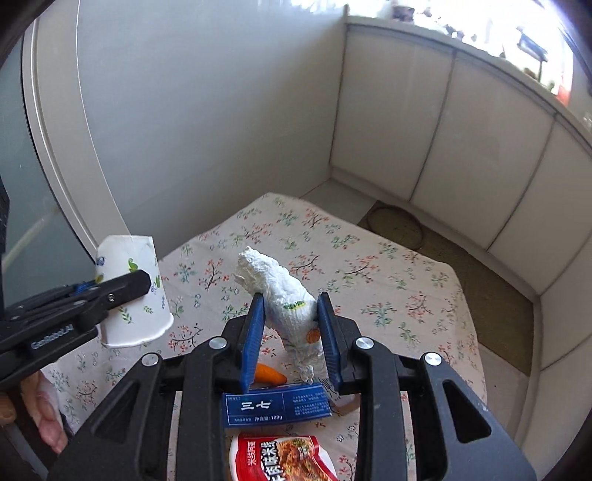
Query: Report the depth value at the spot at pixel column 258, row 372. Report lengths in millimeters. Answer in JSON.
Result: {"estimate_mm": 238}
Query: Report the depth value at the spot at pixel column 380, row 248. Report lengths in millimeters. Answer in JSON.
Result: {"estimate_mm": 393}
Query: Report the depth value at the spot at pixel column 421, row 172. Report lengths in millimeters. Answer in JSON.
Result: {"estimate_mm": 728}
Query: Report the depth value at the spot at pixel column 166, row 224. Report lengths in millimeters. Answer in JSON.
Result: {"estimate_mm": 493}
Query: Report the depth value at the spot at pixel column 294, row 426. Report lengths in millimeters. Answer in JSON.
Result: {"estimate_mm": 209}
